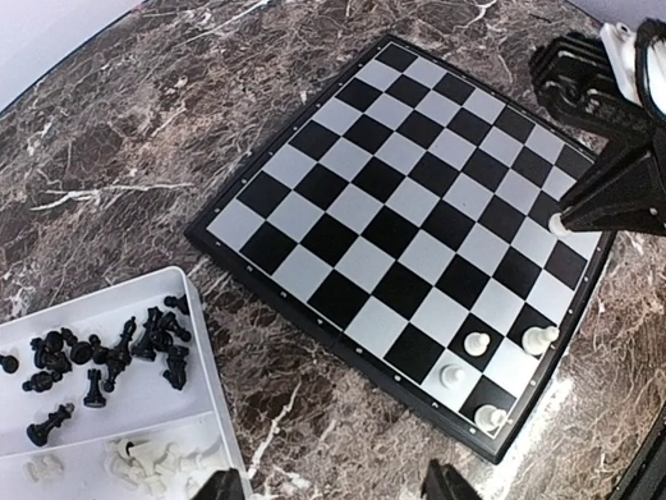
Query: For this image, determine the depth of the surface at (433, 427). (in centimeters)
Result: 28.2
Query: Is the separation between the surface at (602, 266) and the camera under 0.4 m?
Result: Yes
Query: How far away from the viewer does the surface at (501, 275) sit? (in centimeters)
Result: 30.5
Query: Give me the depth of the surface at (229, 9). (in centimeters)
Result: 44.6
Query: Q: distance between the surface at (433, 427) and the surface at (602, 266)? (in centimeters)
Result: 18.6
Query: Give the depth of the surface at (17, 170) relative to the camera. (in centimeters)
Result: 36.8
